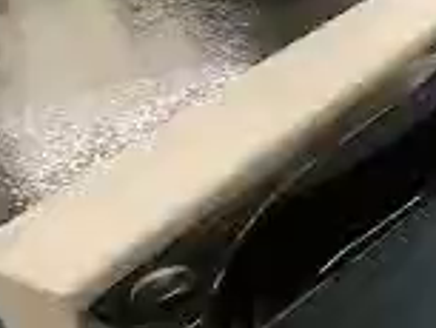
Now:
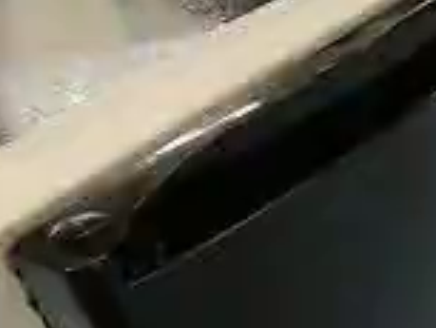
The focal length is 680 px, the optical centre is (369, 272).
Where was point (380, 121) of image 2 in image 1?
out of view
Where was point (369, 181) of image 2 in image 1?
out of view
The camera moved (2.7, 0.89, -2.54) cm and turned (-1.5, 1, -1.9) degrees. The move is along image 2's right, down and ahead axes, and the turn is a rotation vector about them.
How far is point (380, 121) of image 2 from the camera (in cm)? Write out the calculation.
In image 1: out of view, so can't triangulate
Depth by eye ~ 25.2 cm
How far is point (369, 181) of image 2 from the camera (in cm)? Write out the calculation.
In image 1: out of view, so can't triangulate
Depth by eye ~ 25.0 cm
